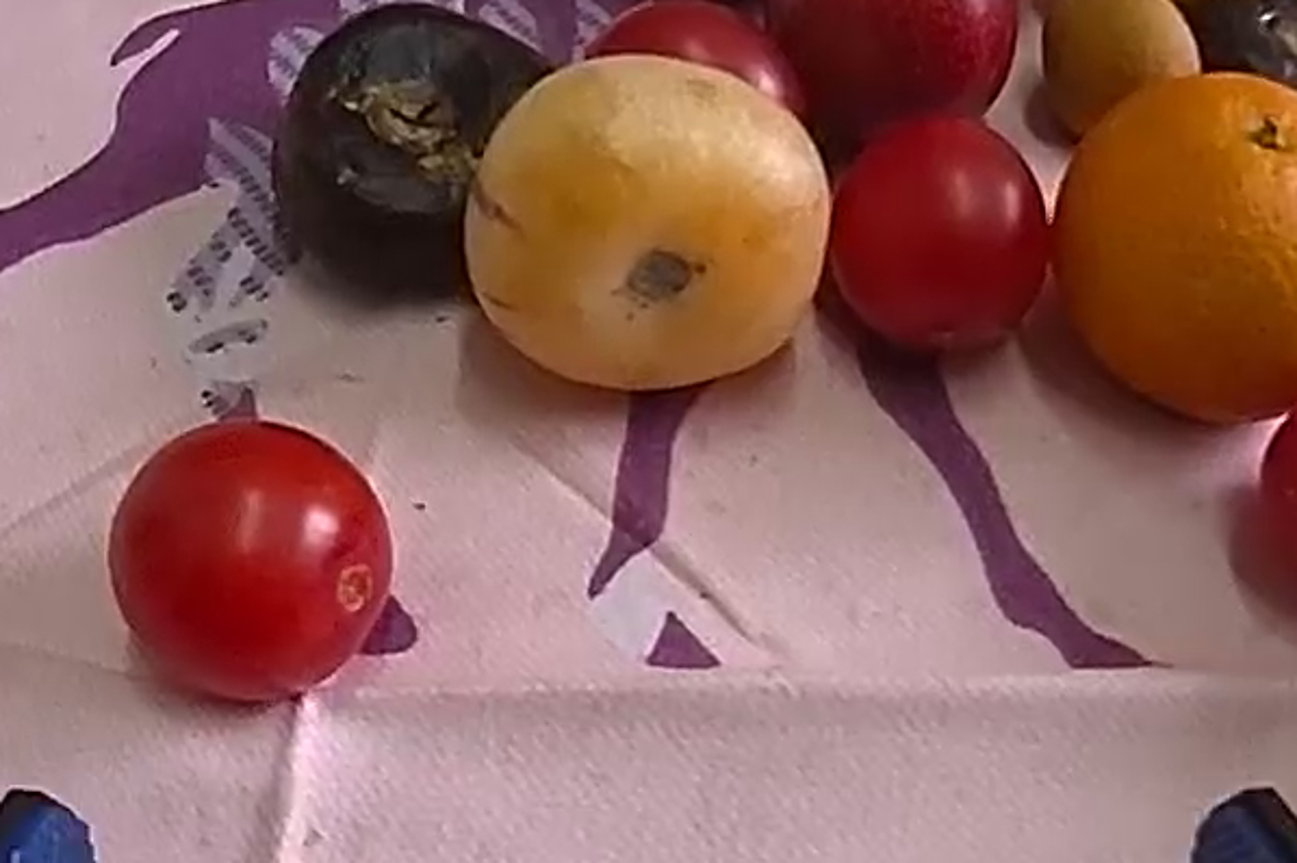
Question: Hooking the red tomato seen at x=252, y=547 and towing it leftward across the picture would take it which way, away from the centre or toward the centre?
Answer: away from the centre

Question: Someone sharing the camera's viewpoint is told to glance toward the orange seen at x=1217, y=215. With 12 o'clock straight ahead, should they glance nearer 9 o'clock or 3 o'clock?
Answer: 3 o'clock

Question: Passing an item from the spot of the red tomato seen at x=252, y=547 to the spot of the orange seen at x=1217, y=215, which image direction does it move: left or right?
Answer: right

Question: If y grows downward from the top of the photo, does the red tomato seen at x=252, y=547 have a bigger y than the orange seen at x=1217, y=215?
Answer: yes

